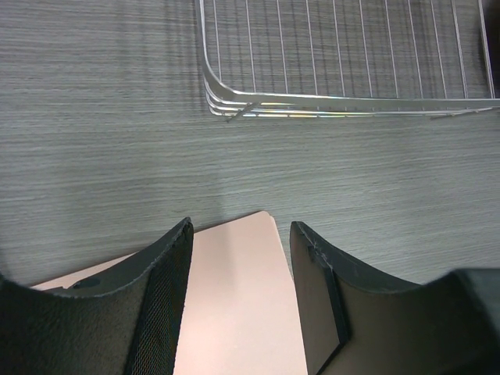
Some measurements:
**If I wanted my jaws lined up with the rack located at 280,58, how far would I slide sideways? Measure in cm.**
3.4 right

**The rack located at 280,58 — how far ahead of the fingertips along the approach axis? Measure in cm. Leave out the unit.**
21.2

